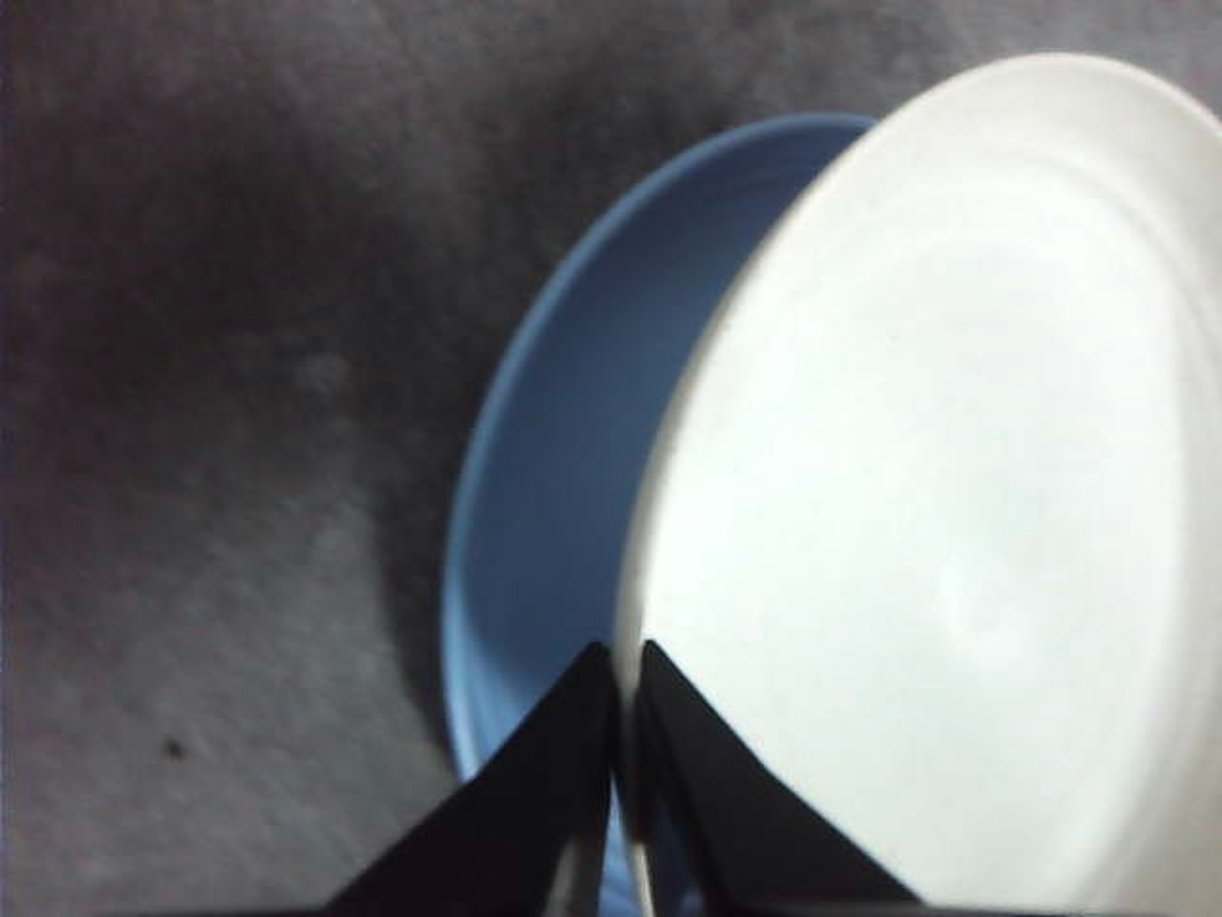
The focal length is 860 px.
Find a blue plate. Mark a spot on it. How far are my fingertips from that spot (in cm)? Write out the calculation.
Where the fingertips would meet: pixel (632, 667), depth ~ 12.3 cm
Blue plate: pixel (556, 497), depth ~ 18.0 cm
Ahead = object depth - fingertip depth = 18.0 - 12.3 = 5.7 cm
Right of the fingertips ~ -1.5 cm
Down from the fingertips ~ -2.2 cm
Distance = sqrt(ahead**2 + right**2 + down**2) = sqrt(5.7**2 + (-1.5)**2 + (-2.2)**2) = 6.3 cm
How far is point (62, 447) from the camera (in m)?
0.139
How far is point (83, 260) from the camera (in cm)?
13.9
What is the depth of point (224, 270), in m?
0.149
